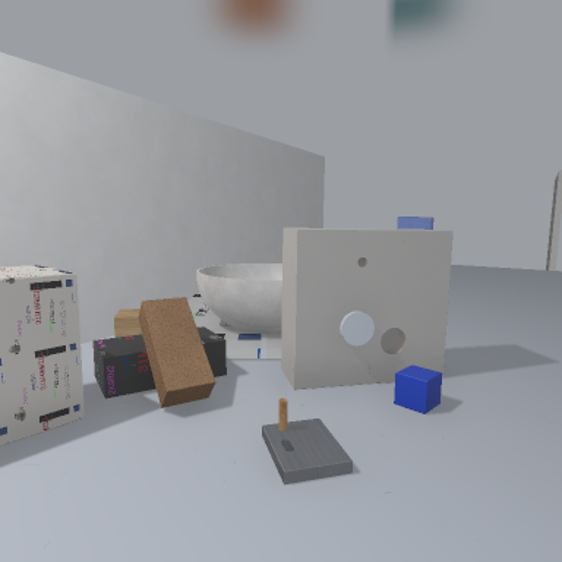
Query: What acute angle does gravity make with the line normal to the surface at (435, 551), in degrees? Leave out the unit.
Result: 0
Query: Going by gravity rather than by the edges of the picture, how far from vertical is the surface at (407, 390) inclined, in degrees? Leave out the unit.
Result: 0
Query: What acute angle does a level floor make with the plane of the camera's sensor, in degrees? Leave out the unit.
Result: 82
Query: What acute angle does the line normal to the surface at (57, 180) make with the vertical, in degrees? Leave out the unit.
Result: 90
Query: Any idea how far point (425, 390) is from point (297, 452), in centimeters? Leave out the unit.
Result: 13.8
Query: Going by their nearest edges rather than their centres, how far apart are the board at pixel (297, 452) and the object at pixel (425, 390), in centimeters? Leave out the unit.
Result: 8.7
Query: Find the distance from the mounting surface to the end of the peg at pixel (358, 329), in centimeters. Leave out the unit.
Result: 0.6
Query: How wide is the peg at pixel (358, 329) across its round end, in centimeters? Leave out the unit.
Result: 3.4
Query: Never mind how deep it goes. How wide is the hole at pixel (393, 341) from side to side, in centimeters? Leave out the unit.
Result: 2.8
